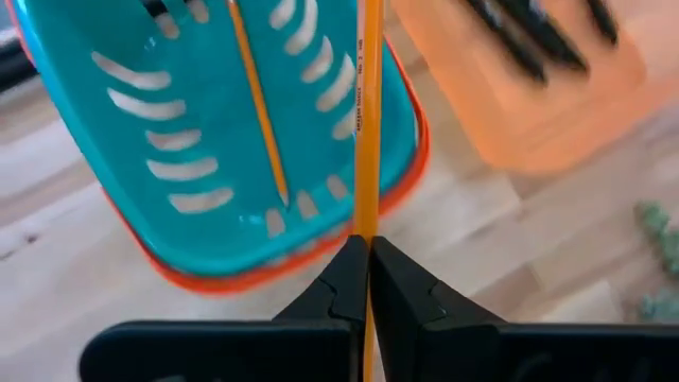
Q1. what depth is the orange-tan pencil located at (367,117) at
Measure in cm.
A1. 10.3 centimetres from the camera.

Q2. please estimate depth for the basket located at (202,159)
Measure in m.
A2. Roughly 0.270 metres.

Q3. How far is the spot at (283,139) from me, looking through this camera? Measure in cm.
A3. About 27.7 centimetres.

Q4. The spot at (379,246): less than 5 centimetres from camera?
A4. no

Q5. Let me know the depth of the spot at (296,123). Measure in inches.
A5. The spot at (296,123) sits about 10.9 inches away.

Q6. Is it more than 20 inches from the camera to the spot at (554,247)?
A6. no

